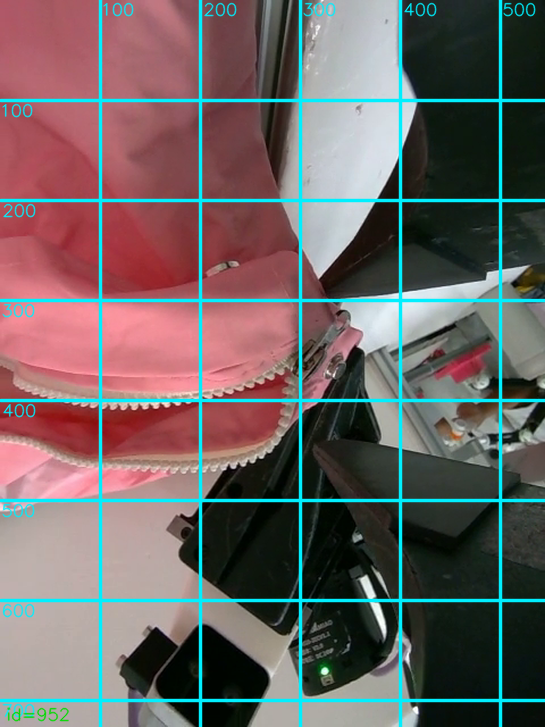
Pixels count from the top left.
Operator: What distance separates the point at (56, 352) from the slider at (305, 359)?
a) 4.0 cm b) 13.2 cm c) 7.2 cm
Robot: c
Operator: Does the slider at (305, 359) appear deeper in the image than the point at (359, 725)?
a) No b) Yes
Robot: a
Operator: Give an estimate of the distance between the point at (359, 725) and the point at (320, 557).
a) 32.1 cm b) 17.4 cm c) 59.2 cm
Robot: c
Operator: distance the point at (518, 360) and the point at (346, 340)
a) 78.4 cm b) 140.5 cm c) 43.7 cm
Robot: a
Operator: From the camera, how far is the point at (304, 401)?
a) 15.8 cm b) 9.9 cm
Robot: a
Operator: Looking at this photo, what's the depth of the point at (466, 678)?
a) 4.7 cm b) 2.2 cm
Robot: a
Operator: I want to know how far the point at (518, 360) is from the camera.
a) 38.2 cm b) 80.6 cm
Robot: b
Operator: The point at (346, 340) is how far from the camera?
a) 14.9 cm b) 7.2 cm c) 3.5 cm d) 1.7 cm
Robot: a
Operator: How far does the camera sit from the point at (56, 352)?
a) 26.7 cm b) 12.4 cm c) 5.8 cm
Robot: b
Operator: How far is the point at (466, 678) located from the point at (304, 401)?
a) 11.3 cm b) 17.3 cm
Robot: a
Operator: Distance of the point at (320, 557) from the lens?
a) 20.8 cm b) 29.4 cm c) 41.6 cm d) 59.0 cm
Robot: a
